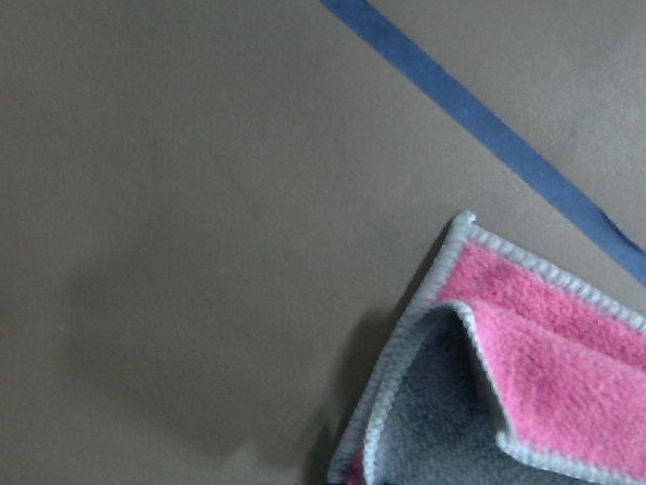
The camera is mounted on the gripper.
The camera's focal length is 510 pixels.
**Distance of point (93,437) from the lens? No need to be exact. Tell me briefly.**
Its depth is about 0.15 m.

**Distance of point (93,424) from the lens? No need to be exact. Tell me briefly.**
Its depth is about 0.15 m.

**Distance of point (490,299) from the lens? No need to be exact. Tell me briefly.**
Its depth is about 0.16 m.

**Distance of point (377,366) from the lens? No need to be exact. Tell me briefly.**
Its depth is about 0.16 m.

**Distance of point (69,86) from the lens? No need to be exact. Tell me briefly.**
Its depth is about 0.15 m.

